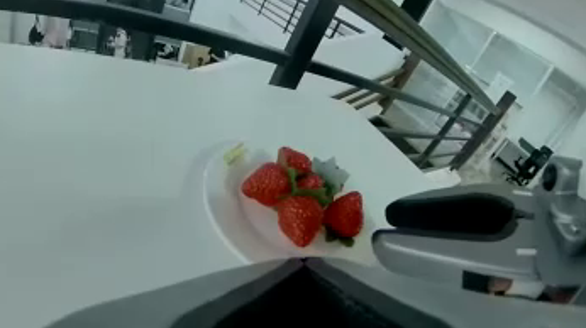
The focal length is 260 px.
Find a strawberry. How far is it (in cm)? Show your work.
Position in the image: (304, 200)
Edge pixels: (300, 196), (300, 246)
Apparent size = 246 - 196 = 50 px
Actual size ≈ 3.4 cm
Depth = focal length × actual size / apparent size = 260 × 3.4 / 50 = 17.7 cm
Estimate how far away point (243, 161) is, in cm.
22.9
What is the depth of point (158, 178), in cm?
17.5
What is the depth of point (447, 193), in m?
0.186
